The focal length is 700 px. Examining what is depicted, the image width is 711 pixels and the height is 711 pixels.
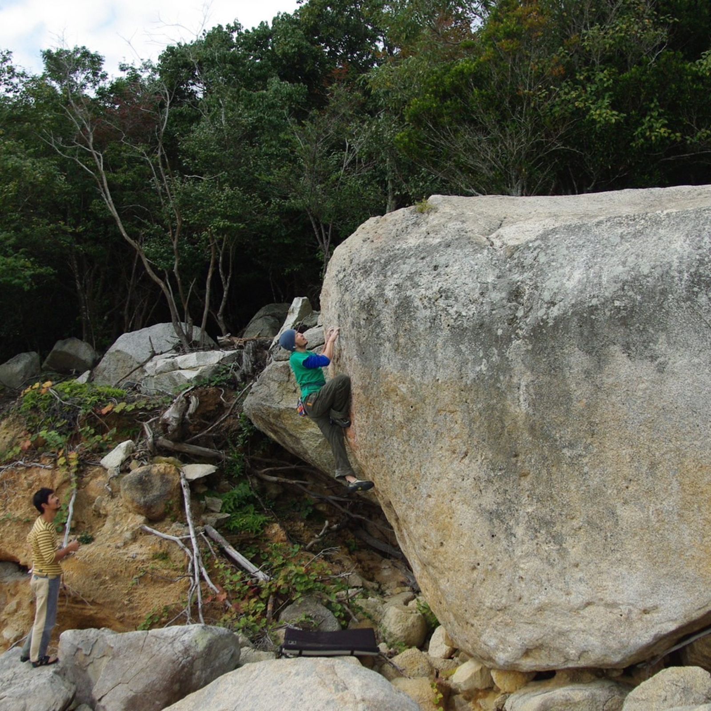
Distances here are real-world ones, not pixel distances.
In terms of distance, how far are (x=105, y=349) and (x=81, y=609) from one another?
957 centimetres

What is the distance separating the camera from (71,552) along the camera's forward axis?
23.0ft

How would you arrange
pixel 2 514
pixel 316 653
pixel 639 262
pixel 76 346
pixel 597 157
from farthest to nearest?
pixel 76 346 → pixel 597 157 → pixel 2 514 → pixel 316 653 → pixel 639 262

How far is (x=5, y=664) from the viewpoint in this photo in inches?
265

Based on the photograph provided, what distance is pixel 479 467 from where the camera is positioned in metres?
5.91

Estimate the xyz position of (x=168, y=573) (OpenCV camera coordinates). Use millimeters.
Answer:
(-2122, 2465, 7934)

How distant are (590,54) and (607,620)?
9.32m

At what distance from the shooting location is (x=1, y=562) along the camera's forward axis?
29.0 feet

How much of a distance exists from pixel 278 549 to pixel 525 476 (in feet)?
12.9

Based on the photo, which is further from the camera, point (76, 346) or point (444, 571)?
point (76, 346)

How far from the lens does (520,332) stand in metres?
5.89

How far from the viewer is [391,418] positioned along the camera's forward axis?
21.3 ft

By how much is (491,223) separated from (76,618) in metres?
6.27

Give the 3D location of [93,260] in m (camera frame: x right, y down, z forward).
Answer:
(-6.28, -2.28, 16.77)

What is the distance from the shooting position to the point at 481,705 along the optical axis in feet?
19.9

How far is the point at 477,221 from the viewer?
6727mm

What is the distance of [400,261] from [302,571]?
3.78 m

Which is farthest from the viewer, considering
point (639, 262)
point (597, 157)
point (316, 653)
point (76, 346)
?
point (76, 346)

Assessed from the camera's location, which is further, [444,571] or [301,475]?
[301,475]

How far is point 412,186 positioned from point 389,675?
9188 mm

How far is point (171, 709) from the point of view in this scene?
18.5 feet

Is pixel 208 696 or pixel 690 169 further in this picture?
pixel 690 169

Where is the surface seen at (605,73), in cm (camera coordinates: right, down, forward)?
(385, -434, 1077)
